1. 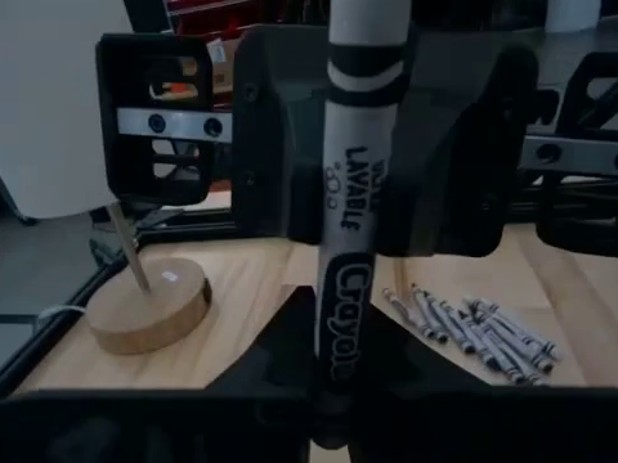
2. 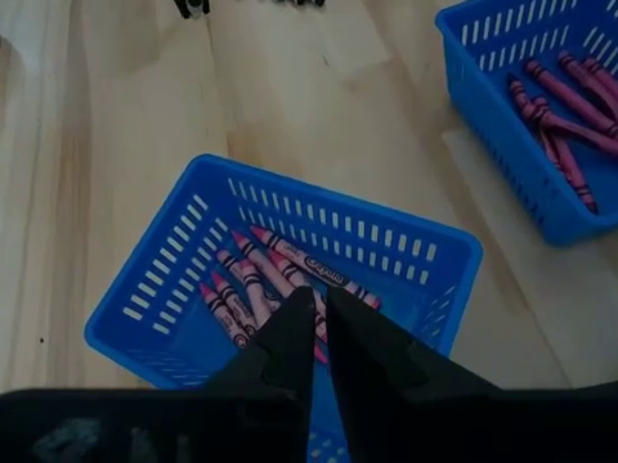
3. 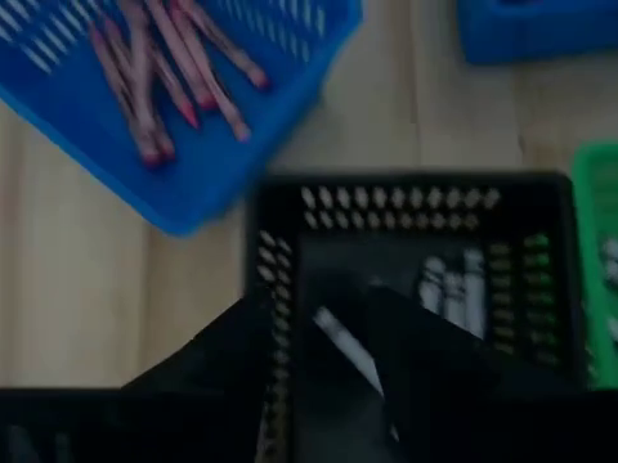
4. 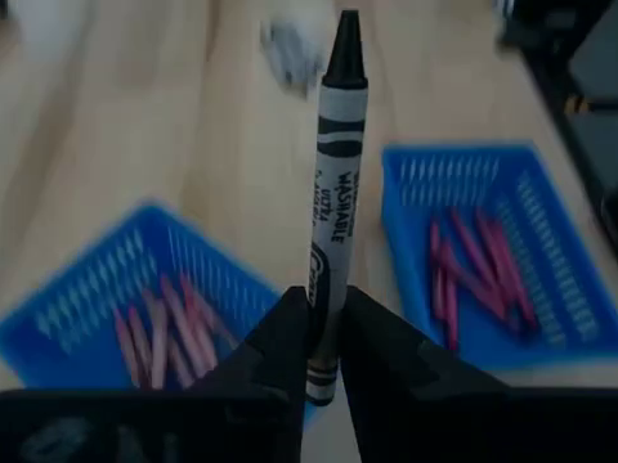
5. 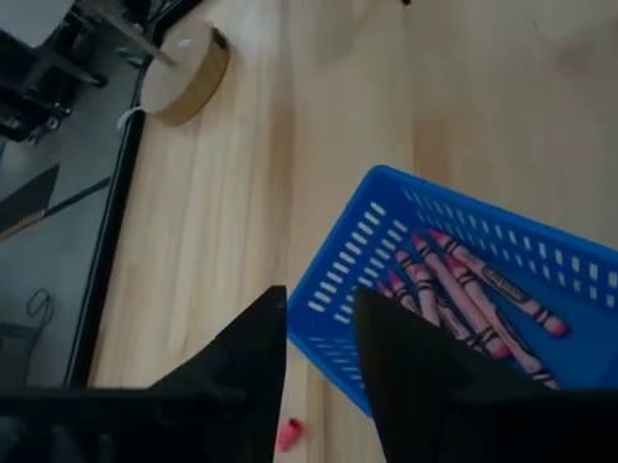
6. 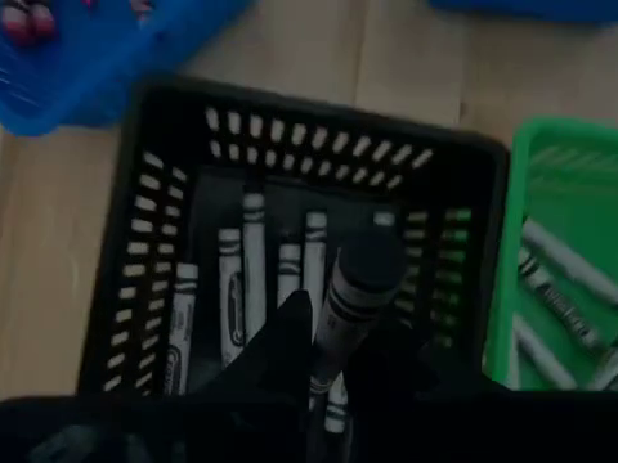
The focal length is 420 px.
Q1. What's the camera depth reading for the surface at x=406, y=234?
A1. 17 cm

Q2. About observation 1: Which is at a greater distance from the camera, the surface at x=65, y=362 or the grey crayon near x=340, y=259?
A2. the surface at x=65, y=362

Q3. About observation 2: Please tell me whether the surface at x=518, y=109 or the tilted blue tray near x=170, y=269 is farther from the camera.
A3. the surface at x=518, y=109

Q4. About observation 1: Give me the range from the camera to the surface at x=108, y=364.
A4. 42 cm

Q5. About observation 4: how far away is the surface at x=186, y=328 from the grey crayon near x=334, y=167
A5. 21 cm

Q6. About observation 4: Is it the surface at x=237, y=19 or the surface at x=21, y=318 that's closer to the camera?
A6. the surface at x=21, y=318

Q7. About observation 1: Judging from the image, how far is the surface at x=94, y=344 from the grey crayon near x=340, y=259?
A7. 48 cm

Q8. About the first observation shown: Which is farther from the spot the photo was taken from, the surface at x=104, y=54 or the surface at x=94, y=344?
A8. the surface at x=94, y=344

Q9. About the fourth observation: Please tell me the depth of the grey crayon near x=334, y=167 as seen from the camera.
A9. 8 cm

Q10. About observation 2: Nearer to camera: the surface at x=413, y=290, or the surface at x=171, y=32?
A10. the surface at x=413, y=290

